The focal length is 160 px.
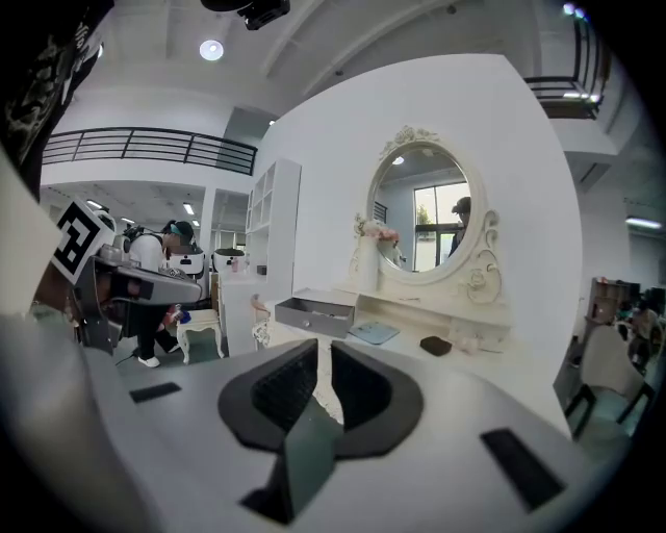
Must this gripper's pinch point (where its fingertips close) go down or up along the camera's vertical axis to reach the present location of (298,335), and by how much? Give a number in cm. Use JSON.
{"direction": "down", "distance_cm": 15.9}

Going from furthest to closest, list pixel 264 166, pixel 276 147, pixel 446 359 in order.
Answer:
pixel 264 166, pixel 276 147, pixel 446 359

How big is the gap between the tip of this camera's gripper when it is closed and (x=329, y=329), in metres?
0.34

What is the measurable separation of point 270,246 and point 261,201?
61.6 cm

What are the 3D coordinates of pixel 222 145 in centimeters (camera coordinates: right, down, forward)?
(-248.3, -293.9, 280.1)

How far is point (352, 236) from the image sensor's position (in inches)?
33.72

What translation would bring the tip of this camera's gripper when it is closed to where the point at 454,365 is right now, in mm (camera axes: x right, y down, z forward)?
(302, 173, 159)

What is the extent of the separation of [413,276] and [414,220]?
24.5 cm

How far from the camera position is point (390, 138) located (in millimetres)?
633

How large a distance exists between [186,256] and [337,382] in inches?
104.20

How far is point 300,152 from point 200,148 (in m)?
3.15

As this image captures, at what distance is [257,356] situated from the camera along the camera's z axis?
7.7 centimetres

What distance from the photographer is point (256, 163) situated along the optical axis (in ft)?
10.29

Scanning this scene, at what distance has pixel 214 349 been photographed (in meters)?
1.29

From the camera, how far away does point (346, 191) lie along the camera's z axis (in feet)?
2.94

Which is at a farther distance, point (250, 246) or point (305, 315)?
point (250, 246)

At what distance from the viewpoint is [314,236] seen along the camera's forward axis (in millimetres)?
1159

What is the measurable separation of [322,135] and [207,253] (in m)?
2.90

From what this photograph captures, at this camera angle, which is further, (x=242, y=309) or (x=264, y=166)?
(x=264, y=166)

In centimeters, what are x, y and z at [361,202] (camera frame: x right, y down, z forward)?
(19.1, -34.4, 78.6)

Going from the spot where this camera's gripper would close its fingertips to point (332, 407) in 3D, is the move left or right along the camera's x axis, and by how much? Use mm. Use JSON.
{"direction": "right", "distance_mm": 27}

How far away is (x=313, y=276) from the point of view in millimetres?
1158

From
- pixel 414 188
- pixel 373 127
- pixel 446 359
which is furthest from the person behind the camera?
pixel 373 127

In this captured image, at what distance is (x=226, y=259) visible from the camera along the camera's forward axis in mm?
2249

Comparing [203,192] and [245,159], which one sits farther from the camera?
[245,159]

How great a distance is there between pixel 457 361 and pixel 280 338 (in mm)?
576

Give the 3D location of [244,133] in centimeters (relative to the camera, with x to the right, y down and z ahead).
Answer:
(-209.0, -342.9, 303.9)
